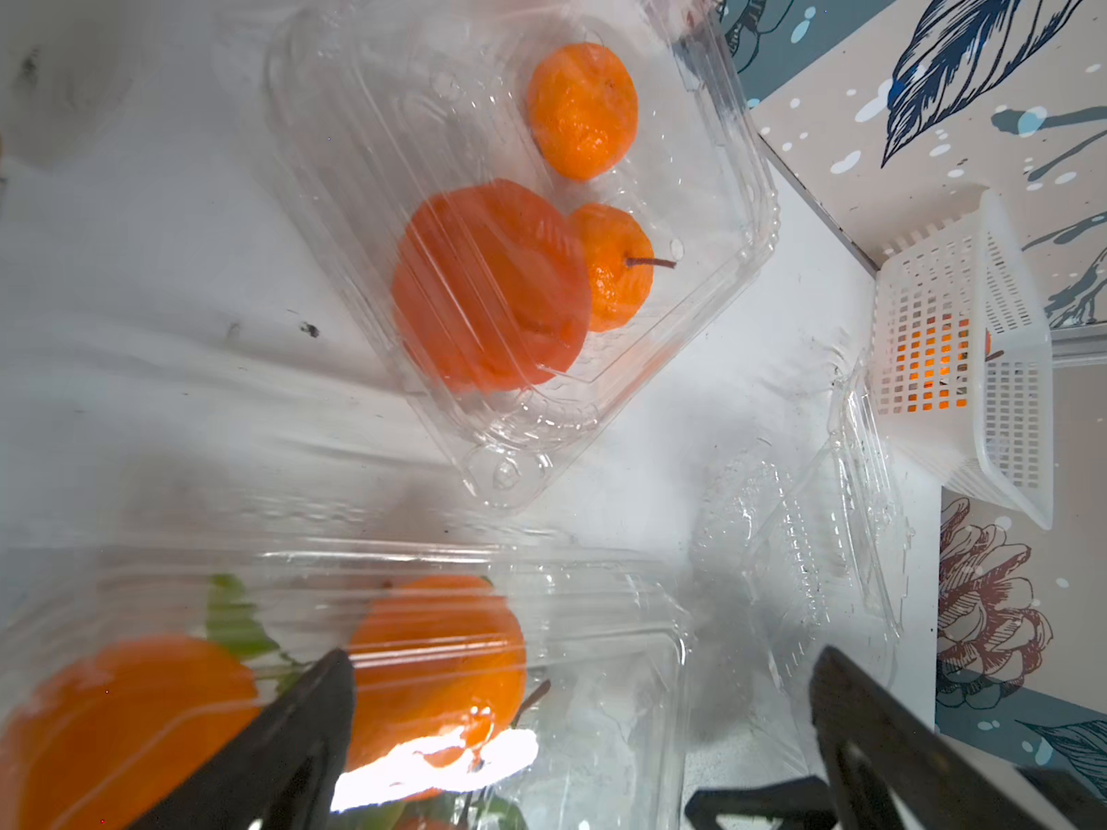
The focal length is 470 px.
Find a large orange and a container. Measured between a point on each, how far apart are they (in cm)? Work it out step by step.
Large orange: at (493, 301), depth ≈ 15.8 cm
Container: at (419, 90), depth ≈ 21.2 cm
Gap across the image ≈ 11.0 cm
Depth gap = 21.2 - 15.8 = 5.4 cm
Total distance = √(gap across the image² + depth gap²) = √(11.0² + 5.4²) = 12.3 cm
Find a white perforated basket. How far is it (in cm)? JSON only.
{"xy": [964, 399], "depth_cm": 40.9}
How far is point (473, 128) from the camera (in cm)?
22.8
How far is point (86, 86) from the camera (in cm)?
14.5
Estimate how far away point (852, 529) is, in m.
0.472
